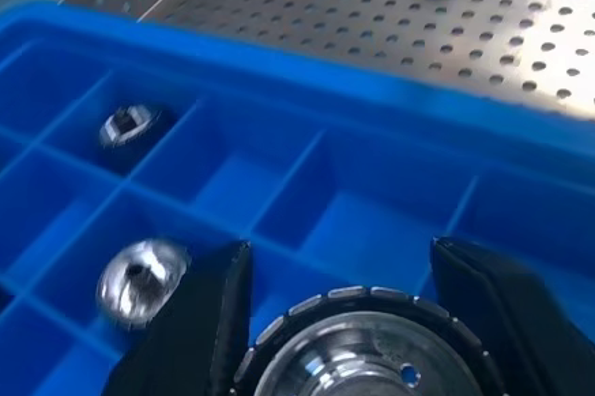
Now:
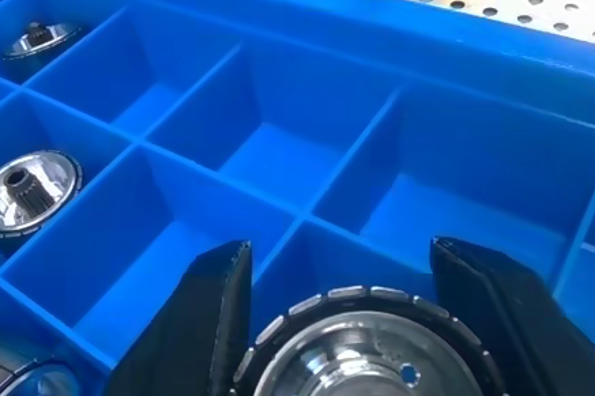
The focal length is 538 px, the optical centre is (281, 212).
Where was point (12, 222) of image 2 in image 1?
[135, 313]
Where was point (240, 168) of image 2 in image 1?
[327, 242]
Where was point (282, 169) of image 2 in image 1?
[366, 242]
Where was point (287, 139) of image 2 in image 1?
[367, 212]
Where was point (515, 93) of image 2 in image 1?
[591, 185]
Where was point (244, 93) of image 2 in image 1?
[327, 175]
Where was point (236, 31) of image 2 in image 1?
[319, 123]
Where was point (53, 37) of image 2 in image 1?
[138, 123]
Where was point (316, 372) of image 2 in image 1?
moved
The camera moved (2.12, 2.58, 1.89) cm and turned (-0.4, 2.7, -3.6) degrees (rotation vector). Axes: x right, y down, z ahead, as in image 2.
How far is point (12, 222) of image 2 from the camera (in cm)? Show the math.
In image 1: (135, 313)
Lens distortion: small
Without the rotation = (135, 313) rotated by (0.4, -2.7, 3.6) degrees = (102, 300)
Parallax in x = 102 - 12 = 90 px
Pixels from centre = 102 - 281 = -179 px
Depth = (focal length * move right - pixels from centre * move ahead) / parallax = (538 * 2.12 - (-179) * 1.89) / 90 = (1140.56 - (-338.31)) / 90 = 1478.87 / 90 = 16.4 cm
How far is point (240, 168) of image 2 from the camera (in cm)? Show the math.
In image 1: (327, 242)
Lens distortion: small
Without the rotation = (327, 242) rotated by (0.4, -2.7, 3.6) degrees = (300, 240)
Parallax in y = 240 - 168 = 72 px
Pixels from centre = 240 - 212 = 28 px
Depth = (focal length * move down - pixels from centre * move ahead) / parallax = (538 * 2.58 - 28 * 1.89) / 72 = (1388.04 - 52.92) / 72 = 1335.12 / 72 = 18.5 cm
